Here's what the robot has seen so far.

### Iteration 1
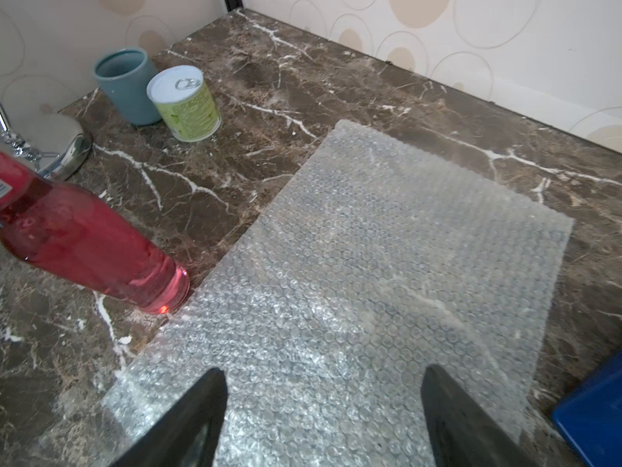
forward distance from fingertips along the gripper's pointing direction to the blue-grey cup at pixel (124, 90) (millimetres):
330
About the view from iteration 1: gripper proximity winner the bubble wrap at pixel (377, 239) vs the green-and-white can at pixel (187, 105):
bubble wrap

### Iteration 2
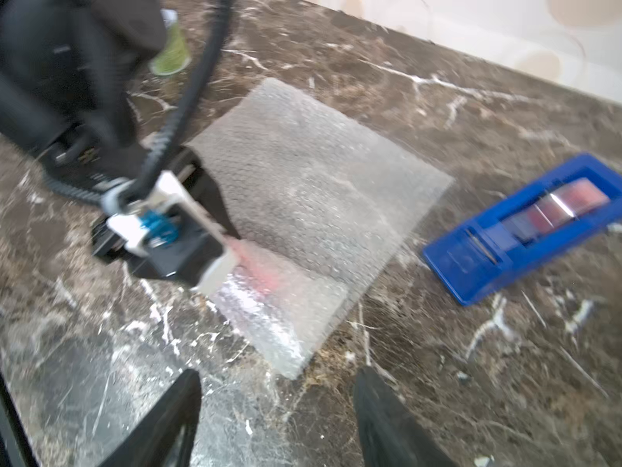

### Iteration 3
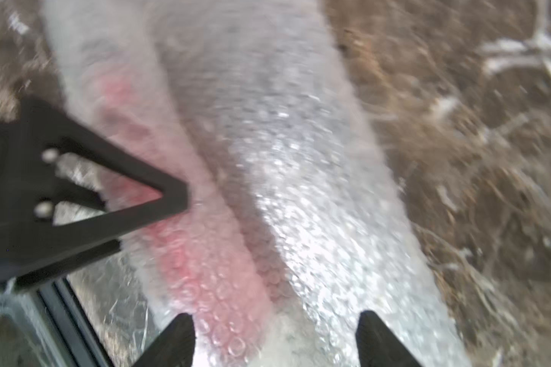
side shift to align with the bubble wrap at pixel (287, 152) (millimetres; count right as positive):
6
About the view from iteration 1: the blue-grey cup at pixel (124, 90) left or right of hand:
left
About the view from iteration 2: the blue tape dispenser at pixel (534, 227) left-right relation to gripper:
right
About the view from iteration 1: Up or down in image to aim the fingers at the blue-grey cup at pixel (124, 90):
up
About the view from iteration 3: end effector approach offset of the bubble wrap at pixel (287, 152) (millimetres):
97
